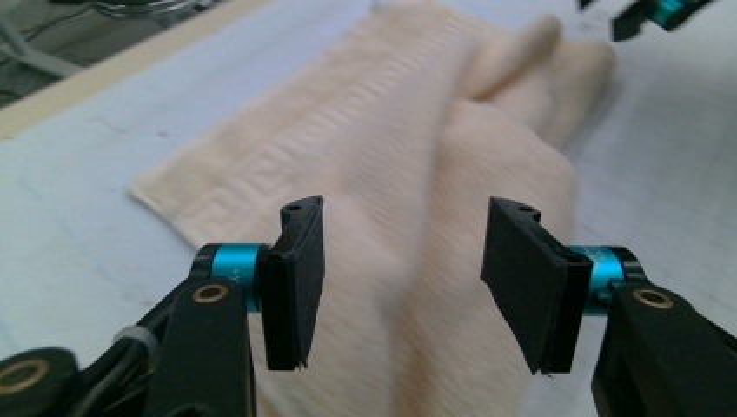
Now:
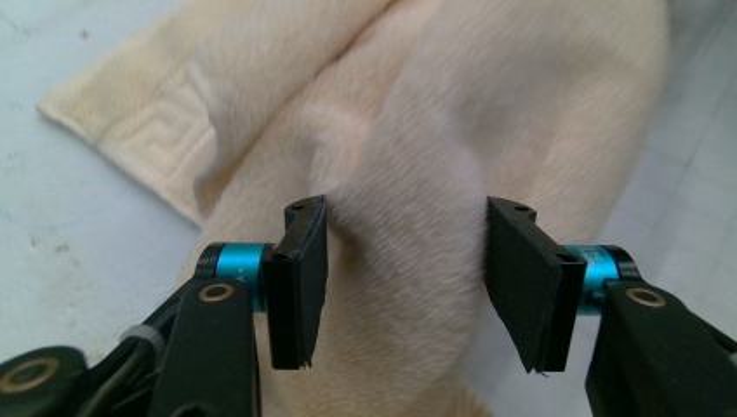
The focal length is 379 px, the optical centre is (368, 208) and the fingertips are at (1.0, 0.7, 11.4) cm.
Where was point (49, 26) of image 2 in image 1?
[137, 127]
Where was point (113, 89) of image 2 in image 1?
[184, 177]
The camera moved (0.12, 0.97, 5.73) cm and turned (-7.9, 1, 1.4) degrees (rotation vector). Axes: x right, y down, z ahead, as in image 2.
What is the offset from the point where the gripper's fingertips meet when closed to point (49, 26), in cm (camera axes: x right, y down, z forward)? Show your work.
Same point in image 1: (137, 127)
Lens distortion: small
With the camera's turn undone = (137, 127) rotated by (7.9, -1, -1.4) degrees = (116, 75)
Parallax in x = 116 − 49 = 67 px
Pixels from centre = 116 − 368 = -252 px
Depth = (focal length × move right − pixels from centre × move ahead) ÷ parallax = (379 × 0.12 − (-252) × 5.73) ÷ 67 = (45.48 − (-1443.96)) ÷ 67 = 1489.44 ÷ 67 = 22.2 cm
Right of the camera ≈ -18.9 cm
Down from the camera ≈ -10.8 cm
Offset = (right, down, depth) − fingertips = (-18.9, -10.8, 22.2) − (1.0, 0.7, 11.4) = (-19.9, -11.5, 10.8) cm
Between the fingers? no
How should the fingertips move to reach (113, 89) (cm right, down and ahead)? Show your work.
Same point in image 1: (184, 177)
Lens distortion: small
With the camera's turn undone = (184, 177) rotated by (7.9, -1, -1.4) degrees = (171, 128)
Parallax in x = 171 − 113 = 58 px
Pixels from centre = 171 − 368 = -197 px
Depth = (focal length × move right − pixels from centre × move ahead) ÷ parallax = (379 × 0.12 − (-197) × 5.73) ÷ 58 = (45.48 − (-1128.81)) ÷ 58 = 1174.29 ÷ 58 = 20.2 cm
Right of the camera ≈ -13.7 cm
Down from the camera ≈ -6.5 cm
Offset = (right, down, depth) − fingertips = (-13.7, -6.5, 20.2) − (1.0, 0.7, 11.4) = (-14.7, -7.2, 8.8) cm
Between the fingers? no
